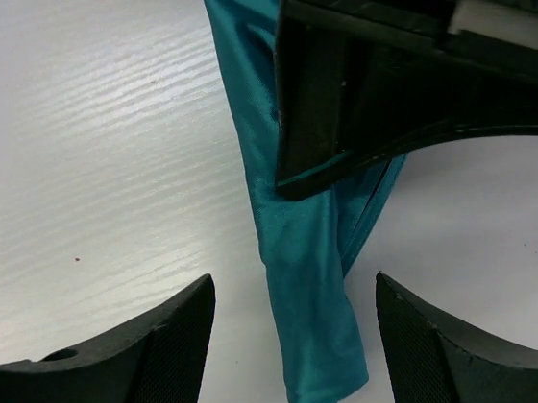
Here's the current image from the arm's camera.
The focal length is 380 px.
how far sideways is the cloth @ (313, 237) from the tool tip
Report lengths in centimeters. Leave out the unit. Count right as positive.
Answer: 0.9
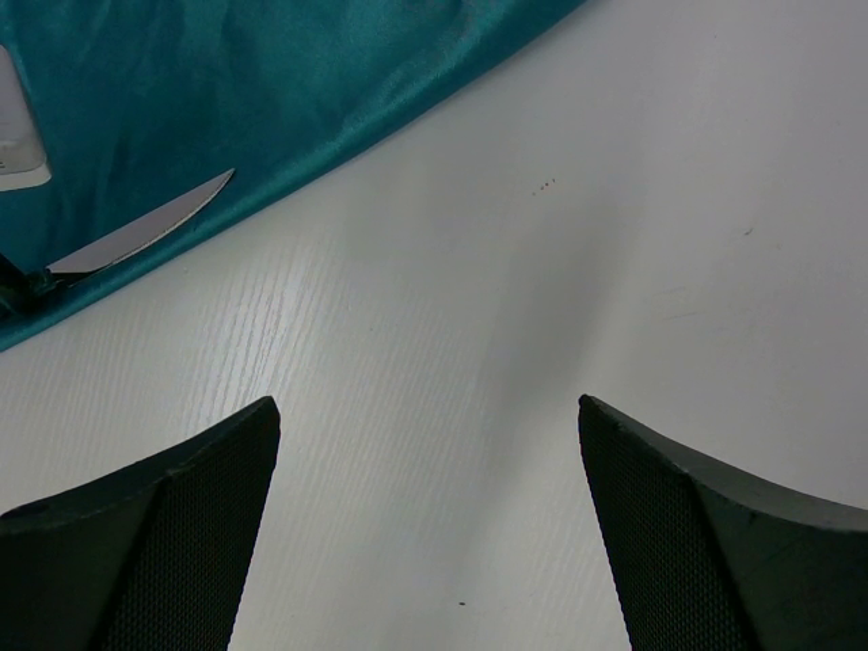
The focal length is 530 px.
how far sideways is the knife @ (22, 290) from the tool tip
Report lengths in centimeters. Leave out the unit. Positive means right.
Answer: -22.4
